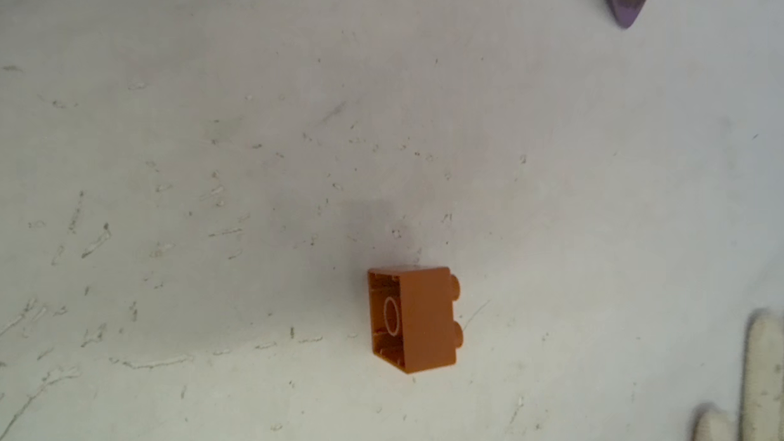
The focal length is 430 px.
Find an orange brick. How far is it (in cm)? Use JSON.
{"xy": [415, 320], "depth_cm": 14.3}
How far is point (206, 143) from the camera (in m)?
0.150
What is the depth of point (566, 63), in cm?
21.2
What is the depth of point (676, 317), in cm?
23.4
